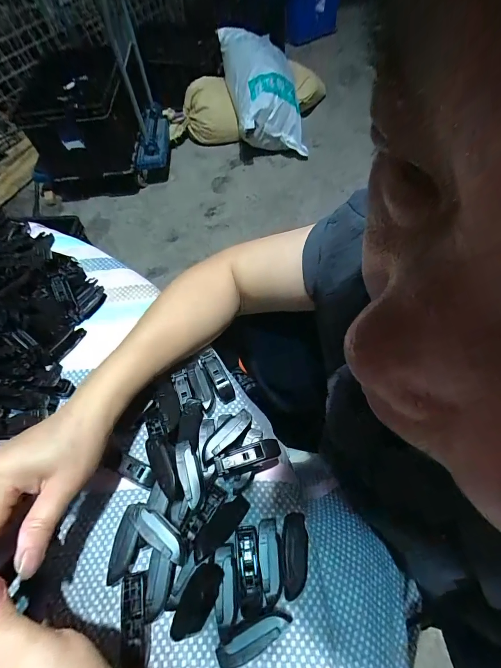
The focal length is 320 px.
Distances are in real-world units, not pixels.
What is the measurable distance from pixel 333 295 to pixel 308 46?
2.74 meters

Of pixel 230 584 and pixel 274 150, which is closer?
pixel 230 584

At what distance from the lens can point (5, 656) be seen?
158 millimetres

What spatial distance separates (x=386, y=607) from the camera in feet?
0.96

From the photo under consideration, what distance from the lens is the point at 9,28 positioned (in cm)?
189.9

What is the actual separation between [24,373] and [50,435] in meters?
0.12

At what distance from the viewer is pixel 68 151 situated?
1534 millimetres

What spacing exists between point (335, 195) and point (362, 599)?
1.74 m

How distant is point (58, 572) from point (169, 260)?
4.446 feet

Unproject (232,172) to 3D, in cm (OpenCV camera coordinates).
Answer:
(-10.2, -92.4, 183.9)

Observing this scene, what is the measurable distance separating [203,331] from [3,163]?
253.6cm

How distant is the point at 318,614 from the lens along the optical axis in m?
0.30

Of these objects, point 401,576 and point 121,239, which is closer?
point 401,576

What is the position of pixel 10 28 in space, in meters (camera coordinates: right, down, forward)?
(-1.426, -1.813, 1.913)

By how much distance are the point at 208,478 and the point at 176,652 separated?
11.7 cm

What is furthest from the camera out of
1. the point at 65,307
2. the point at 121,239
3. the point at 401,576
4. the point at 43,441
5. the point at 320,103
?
the point at 320,103

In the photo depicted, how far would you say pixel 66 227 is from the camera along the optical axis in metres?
1.17

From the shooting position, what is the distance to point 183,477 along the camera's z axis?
25.8 cm

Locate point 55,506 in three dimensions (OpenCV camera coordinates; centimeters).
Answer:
(-13.1, 11.7, 21.8)

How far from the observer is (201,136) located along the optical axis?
6.188ft

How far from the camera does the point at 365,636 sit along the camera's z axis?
0.29 meters

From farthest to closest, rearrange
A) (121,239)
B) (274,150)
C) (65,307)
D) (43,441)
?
1. (274,150)
2. (121,239)
3. (65,307)
4. (43,441)

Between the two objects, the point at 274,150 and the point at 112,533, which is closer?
the point at 112,533
